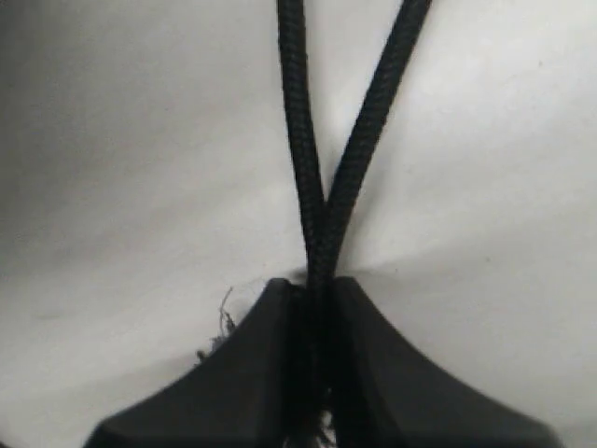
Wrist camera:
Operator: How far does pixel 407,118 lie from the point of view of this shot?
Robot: about 12.7 centimeters
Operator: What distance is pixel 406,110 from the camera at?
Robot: about 12.6 centimeters
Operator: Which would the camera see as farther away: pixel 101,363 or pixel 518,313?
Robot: pixel 101,363
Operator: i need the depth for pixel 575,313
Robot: about 12.1 centimeters
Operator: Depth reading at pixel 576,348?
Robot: about 12.1 centimeters
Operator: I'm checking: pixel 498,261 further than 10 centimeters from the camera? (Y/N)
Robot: Y
